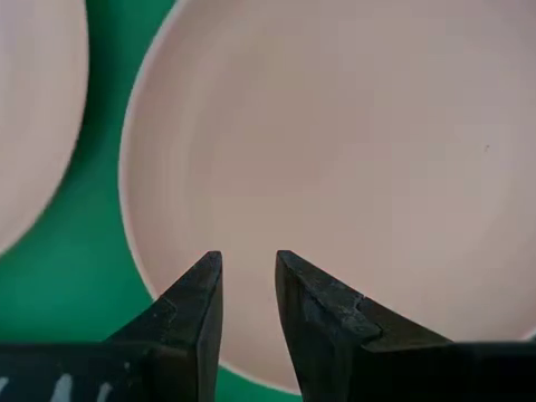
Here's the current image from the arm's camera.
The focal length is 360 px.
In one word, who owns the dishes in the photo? Unknown
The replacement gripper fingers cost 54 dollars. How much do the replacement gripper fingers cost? 54 dollars
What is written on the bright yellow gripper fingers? The gripper fingers are black, not yellow.
Are the gripper fingertips closer than 8 inches to the salmon plate seen at (360,168)? yes
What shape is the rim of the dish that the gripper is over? The rim is round.
